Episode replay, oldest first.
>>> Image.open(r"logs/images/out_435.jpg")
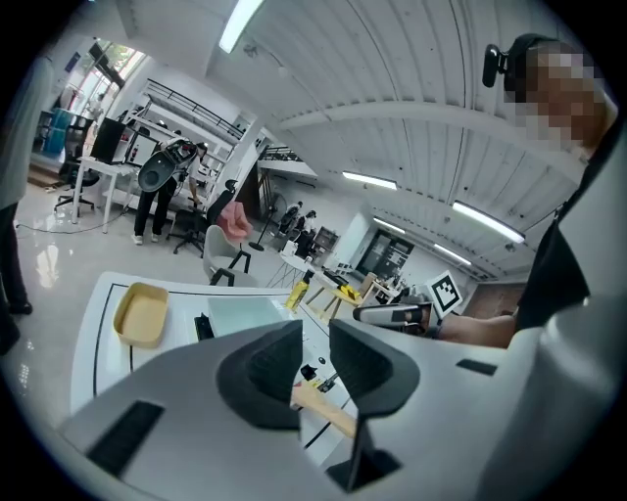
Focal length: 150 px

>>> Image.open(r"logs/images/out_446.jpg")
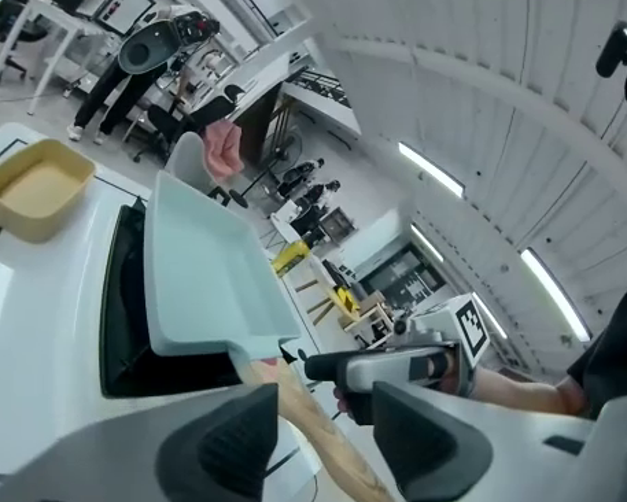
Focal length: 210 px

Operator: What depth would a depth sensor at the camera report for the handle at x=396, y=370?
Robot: Approximately 0.12m.
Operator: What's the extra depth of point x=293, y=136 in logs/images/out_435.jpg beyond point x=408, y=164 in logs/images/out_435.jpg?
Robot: By about 0.95m.
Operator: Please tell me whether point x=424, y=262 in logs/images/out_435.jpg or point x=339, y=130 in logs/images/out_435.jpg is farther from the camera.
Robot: The farther one is point x=424, y=262 in logs/images/out_435.jpg.
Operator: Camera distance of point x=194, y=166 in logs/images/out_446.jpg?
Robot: Estimated at 1.06m.
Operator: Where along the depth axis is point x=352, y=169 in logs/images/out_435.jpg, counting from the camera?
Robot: I'd say 3.31m.
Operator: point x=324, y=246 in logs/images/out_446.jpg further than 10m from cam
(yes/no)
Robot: no
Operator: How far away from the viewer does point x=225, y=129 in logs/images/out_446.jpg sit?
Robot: Estimated at 2.39m.
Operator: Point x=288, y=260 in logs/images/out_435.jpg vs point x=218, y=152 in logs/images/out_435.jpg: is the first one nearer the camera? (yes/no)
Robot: yes
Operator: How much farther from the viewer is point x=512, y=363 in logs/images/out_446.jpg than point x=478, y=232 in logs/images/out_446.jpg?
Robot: 0.48m farther.
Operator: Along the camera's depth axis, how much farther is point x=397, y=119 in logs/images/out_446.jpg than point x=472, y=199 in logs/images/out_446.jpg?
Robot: It's 0.42m farther away.
